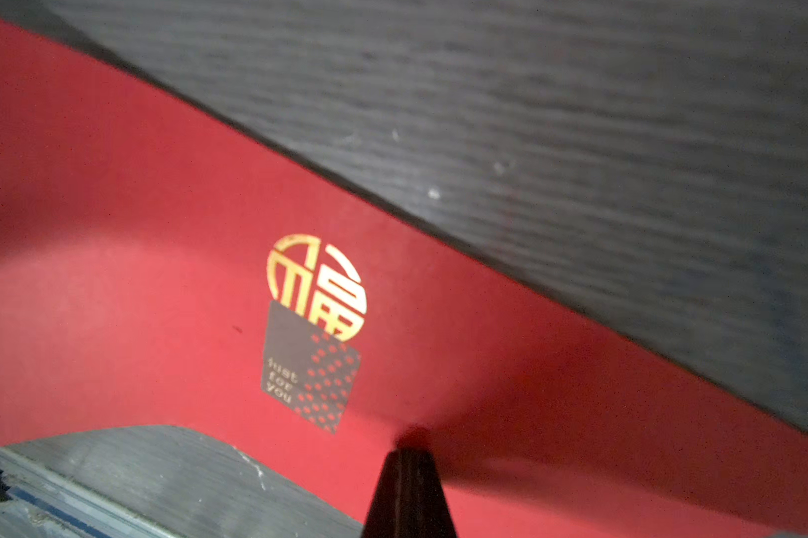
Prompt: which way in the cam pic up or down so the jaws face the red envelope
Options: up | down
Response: up

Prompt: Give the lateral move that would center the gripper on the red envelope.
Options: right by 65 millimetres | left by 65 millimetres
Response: left by 65 millimetres

